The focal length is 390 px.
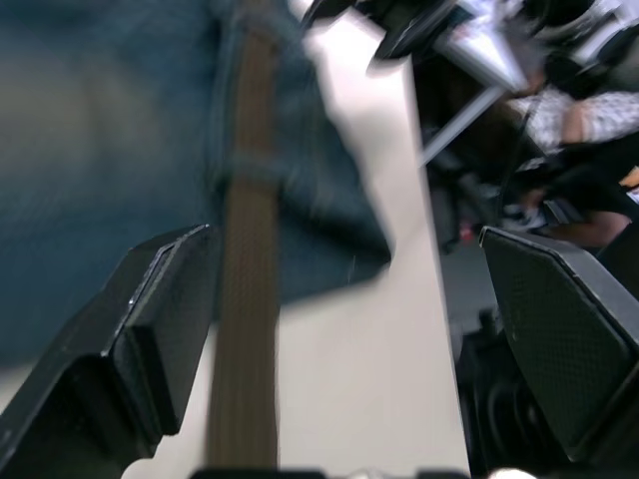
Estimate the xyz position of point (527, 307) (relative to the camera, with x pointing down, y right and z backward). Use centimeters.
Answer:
(1.4, 4.3, -8.0)

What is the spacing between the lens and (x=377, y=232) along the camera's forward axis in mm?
284

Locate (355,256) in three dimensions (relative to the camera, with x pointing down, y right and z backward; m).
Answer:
(0.012, 0.026, -0.275)

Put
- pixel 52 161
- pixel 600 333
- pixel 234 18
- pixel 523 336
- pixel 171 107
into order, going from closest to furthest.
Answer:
pixel 600 333, pixel 523 336, pixel 52 161, pixel 171 107, pixel 234 18

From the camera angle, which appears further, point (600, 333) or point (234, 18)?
point (234, 18)

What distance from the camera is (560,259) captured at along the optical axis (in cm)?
7.1

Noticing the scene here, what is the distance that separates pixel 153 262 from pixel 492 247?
78 millimetres

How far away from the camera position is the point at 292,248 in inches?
9.69

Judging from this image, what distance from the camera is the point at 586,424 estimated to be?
64 mm

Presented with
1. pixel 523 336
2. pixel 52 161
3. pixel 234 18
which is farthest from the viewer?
pixel 234 18

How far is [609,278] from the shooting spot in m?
0.067

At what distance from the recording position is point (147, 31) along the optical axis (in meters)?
0.310

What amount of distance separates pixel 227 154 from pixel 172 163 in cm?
3.4

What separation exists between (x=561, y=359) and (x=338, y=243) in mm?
204

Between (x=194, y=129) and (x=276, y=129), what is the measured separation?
6.5cm

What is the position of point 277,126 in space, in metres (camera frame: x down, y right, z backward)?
(-0.087, -0.032, -0.304)

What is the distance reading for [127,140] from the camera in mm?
235

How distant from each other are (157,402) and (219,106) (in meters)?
0.254

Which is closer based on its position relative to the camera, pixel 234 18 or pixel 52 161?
pixel 52 161

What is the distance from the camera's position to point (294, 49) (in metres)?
0.370

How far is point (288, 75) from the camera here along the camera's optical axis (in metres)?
0.351
